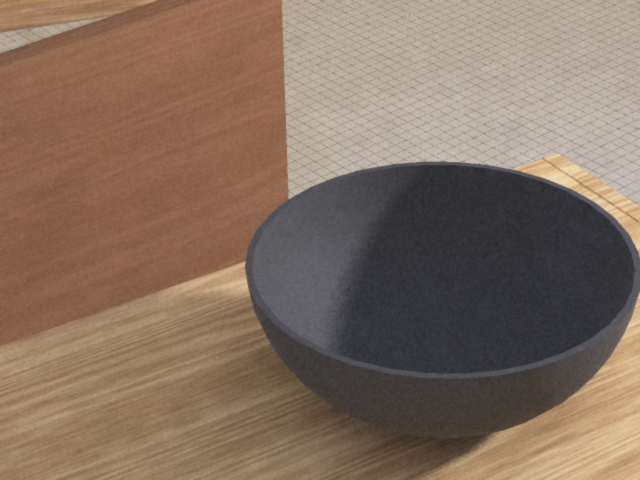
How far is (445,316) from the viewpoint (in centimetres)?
74.6

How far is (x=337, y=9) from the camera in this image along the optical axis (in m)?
3.00

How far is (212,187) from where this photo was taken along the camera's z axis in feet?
4.40

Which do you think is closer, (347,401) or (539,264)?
(347,401)

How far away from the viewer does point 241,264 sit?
0.80 metres

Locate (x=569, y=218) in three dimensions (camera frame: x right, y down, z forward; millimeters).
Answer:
(108, -9, 729)

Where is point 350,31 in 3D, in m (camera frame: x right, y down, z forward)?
(0.053, -0.362, 2.919)

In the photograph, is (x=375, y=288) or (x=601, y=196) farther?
(x=601, y=196)

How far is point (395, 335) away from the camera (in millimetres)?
737

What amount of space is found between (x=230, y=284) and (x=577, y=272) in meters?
0.16

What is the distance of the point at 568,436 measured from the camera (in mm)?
682

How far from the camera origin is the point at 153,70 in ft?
4.11

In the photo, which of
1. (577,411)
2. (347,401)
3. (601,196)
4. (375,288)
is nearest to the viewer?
(347,401)

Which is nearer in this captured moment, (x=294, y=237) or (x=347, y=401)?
(x=347, y=401)

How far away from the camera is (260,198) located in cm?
138.2

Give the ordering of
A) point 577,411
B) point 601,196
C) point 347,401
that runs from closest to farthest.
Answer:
point 347,401, point 577,411, point 601,196

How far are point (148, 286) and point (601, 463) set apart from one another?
2.362 ft

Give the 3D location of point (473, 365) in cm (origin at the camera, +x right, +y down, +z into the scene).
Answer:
(6.5, 5.4, 71.7)

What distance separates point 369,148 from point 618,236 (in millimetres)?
1874

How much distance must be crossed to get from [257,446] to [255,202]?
70.9 cm

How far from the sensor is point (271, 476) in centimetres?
66.5

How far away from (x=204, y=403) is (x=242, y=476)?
0.165ft

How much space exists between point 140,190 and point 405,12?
1.75 meters
